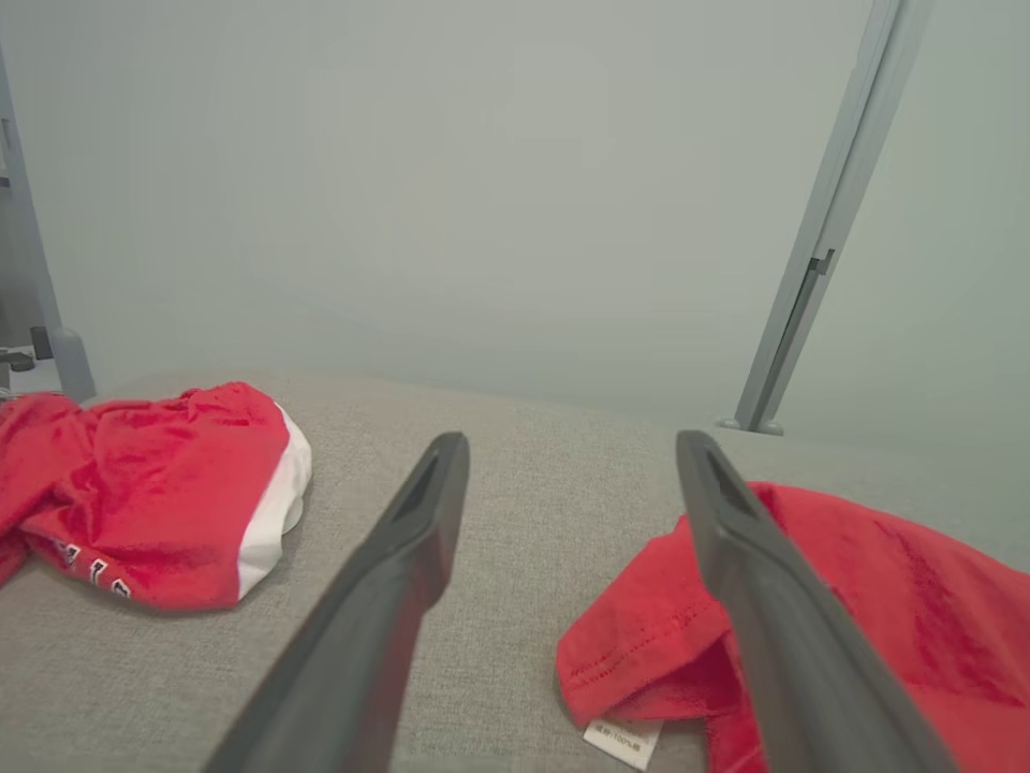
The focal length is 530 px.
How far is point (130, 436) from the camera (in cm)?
26.0
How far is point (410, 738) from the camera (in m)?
0.189
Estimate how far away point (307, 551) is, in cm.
25.8
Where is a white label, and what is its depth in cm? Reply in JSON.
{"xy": [628, 739], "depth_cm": 20.3}
